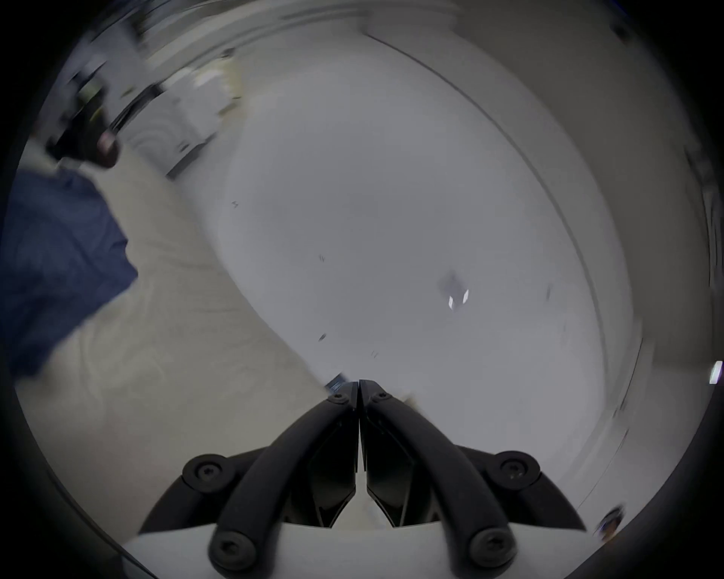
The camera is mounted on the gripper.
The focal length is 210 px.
distance camera the point at (548, 260) Approximately 1.48 m.
depth check: the point at (517, 149) beyond the point at (265, 131)? Yes.
I'm wondering how far the point at (344, 120) is from the point at (467, 412). Approximately 2.29 m.
camera to the point at (415, 218) distance pls Approximately 1.27 m.
How far is the point at (408, 195) from me, looking through this camera? Approximately 1.28 m.
